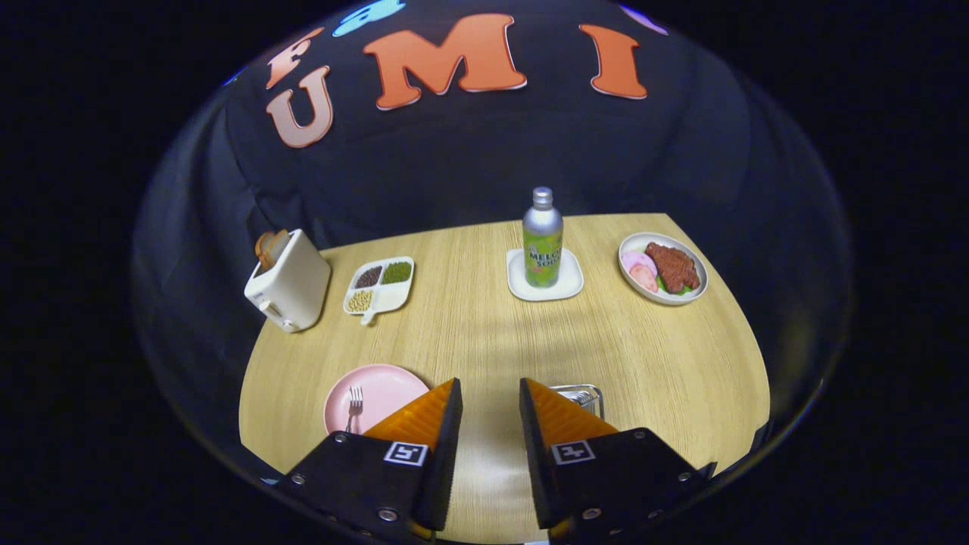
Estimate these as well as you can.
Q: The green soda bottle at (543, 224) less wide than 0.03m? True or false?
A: false
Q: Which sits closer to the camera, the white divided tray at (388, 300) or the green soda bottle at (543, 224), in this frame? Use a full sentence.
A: Between the white divided tray at (388, 300) and the green soda bottle at (543, 224), the one that comes first in depth is the green soda bottle.
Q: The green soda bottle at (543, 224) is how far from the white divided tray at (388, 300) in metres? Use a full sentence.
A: The 3D distance between the white divided tray at (388, 300) and the green soda bottle at (543, 224) comes to 0.330m.
